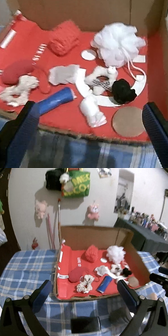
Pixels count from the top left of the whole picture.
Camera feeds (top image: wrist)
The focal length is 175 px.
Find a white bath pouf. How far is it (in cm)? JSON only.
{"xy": [118, 44], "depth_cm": 32.5}
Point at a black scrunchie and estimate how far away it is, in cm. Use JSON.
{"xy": [123, 92], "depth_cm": 26.9}
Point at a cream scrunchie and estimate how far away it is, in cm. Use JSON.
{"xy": [19, 92], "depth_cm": 30.4}
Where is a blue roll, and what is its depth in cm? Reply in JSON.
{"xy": [59, 100], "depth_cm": 28.4}
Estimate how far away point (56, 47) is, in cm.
36.1
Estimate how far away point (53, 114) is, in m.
0.282
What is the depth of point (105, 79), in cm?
31.8
